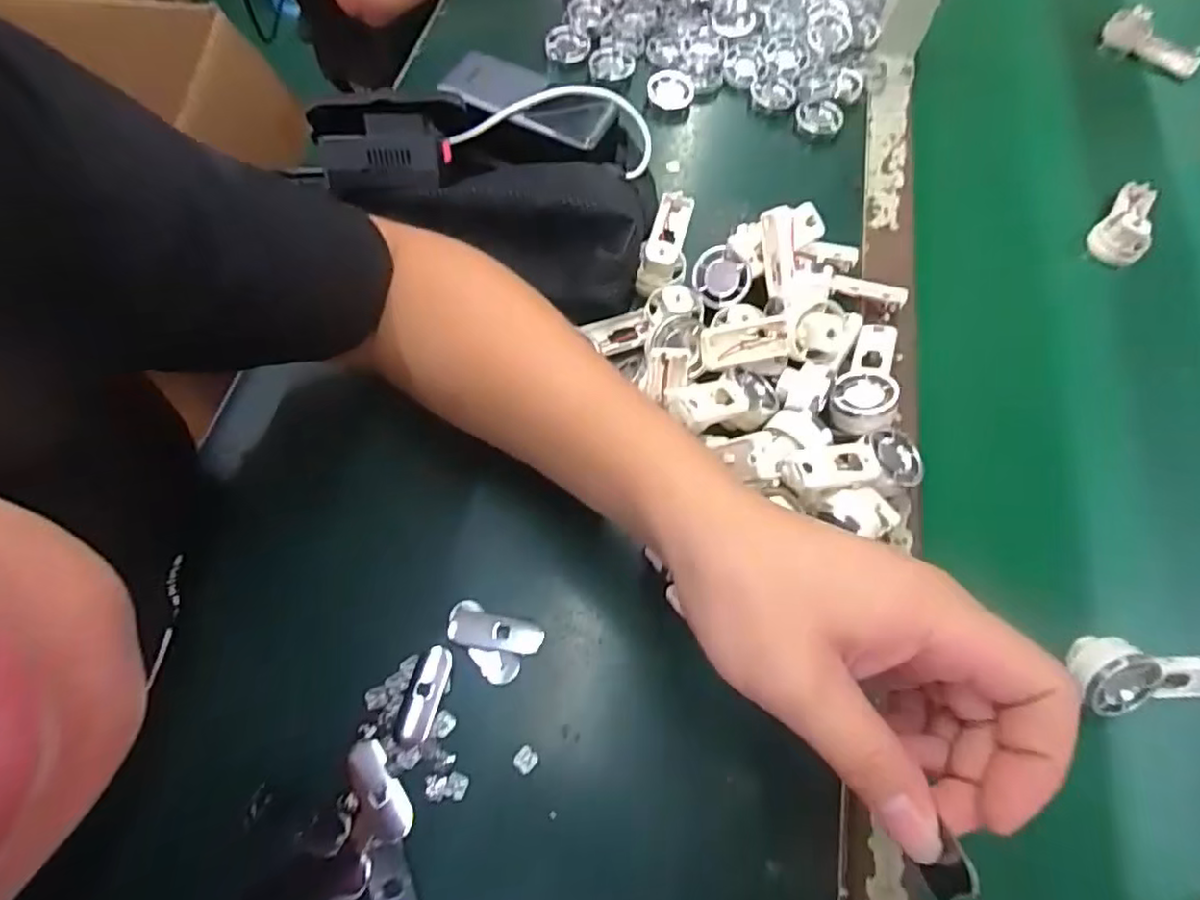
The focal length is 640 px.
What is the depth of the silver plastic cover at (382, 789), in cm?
31.6
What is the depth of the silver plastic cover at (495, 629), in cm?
35.1
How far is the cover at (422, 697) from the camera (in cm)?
33.8
